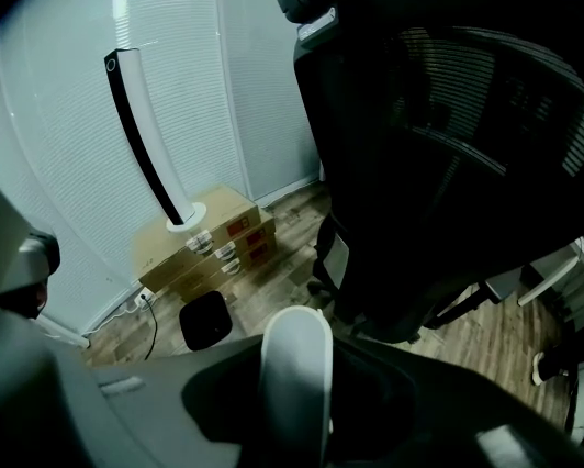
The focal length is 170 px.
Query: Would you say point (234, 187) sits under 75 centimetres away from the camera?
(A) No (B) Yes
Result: A
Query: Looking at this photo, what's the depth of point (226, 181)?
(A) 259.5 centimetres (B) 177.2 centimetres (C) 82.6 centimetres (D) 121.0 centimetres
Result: D
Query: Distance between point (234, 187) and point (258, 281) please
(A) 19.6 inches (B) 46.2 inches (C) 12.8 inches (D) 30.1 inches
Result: D
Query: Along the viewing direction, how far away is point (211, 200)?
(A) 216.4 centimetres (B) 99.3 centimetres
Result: B
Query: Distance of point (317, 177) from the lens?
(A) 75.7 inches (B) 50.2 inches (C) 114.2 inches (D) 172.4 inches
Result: A
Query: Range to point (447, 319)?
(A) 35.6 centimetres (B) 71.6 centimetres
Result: A
